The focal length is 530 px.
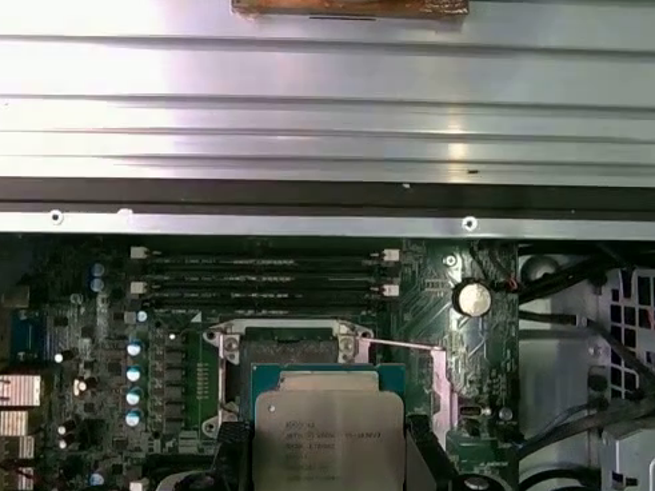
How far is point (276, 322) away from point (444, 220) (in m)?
0.167

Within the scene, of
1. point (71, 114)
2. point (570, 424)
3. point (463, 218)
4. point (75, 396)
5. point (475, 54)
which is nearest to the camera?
point (463, 218)

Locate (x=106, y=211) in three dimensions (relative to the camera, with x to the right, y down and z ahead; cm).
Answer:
(-7.3, -1.1, 17.0)

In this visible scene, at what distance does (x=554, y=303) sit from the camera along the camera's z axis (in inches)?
14.08

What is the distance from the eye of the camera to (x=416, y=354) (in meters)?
0.329

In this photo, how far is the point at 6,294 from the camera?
0.283 metres

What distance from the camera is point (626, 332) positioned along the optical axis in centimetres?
33.4

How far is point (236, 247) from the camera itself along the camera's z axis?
32.0cm

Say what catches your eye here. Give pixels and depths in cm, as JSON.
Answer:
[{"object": "cpu", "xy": [328, 454], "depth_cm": 15.1}]

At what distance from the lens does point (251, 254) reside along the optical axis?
321 millimetres

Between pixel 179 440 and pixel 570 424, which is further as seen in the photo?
pixel 179 440

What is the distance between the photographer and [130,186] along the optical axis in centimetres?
17.0

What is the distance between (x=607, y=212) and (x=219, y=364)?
0.729 ft

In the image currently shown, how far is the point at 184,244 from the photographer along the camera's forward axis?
31.6cm

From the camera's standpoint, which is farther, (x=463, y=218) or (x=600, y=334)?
(x=600, y=334)

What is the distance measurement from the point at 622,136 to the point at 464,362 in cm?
19.2

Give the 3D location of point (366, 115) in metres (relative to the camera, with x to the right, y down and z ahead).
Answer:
(0.026, -0.087, 0.356)

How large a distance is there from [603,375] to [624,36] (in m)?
0.232
